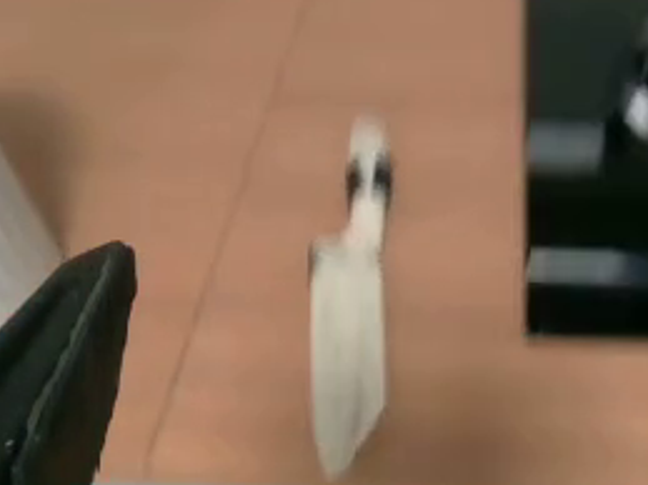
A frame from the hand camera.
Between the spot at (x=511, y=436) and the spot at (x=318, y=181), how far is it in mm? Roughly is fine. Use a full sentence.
The straight-line distance between the spot at (x=318, y=181) and the spot at (x=511, y=436) is 228 mm.
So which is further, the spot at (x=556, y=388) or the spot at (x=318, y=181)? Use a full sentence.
Comparing how far the spot at (x=556, y=388) and the spot at (x=318, y=181) are from the camera, the farther is the spot at (x=318, y=181).
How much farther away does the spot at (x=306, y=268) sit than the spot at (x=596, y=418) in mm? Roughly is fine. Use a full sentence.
The extra depth of the spot at (x=306, y=268) over the spot at (x=596, y=418) is 99 mm.
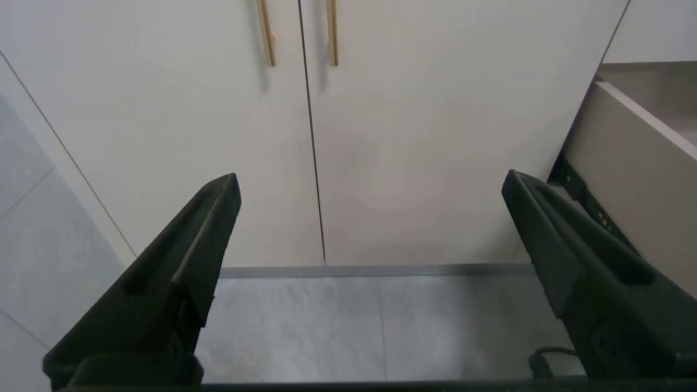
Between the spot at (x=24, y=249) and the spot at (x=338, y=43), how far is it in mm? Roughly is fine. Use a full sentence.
The straight-line distance between the spot at (x=338, y=43) and the spot at (x=24, y=249) is 561 mm.
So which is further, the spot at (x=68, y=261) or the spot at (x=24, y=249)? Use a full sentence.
Comparing how far the spot at (x=68, y=261) and the spot at (x=24, y=249) are from the camera, the farther is the spot at (x=68, y=261).
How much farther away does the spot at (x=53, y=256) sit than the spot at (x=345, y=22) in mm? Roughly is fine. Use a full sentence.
The extra depth of the spot at (x=53, y=256) over the spot at (x=345, y=22) is 155 mm.
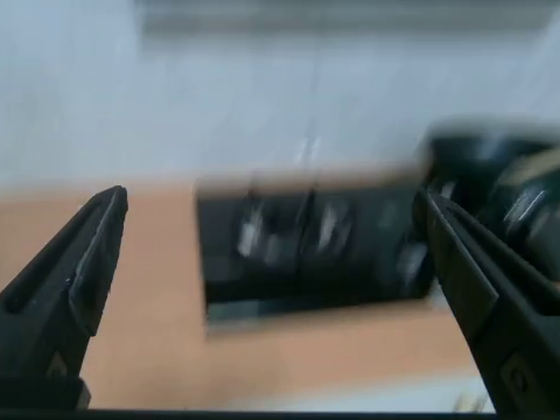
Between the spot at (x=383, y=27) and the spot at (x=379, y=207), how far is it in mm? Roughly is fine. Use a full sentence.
The straight-line distance between the spot at (x=379, y=207) and the spot at (x=383, y=27) is 374 mm.
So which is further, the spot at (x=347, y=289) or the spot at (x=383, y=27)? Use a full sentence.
Comparing how far the spot at (x=347, y=289) and the spot at (x=383, y=27) are from the camera, the farther is the spot at (x=383, y=27).
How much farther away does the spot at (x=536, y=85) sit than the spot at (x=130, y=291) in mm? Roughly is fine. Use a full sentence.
The extra depth of the spot at (x=536, y=85) over the spot at (x=130, y=291) is 448 mm.
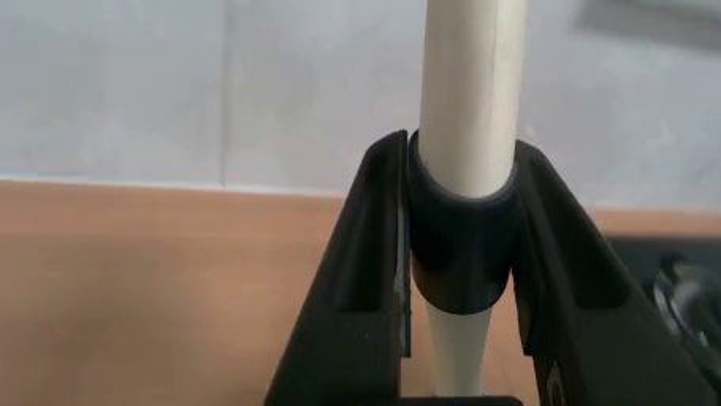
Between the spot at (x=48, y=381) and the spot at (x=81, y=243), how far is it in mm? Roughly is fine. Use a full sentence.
The straight-line distance between the spot at (x=81, y=243) and the spot at (x=48, y=381) is 163 mm.
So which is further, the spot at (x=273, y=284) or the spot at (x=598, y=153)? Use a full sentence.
Comparing how far the spot at (x=273, y=284) and the spot at (x=598, y=153) are from the camera, the farther is the spot at (x=598, y=153).
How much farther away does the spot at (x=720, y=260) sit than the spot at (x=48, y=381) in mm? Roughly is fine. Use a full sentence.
The extra depth of the spot at (x=720, y=260) over the spot at (x=48, y=381) is 275 mm.
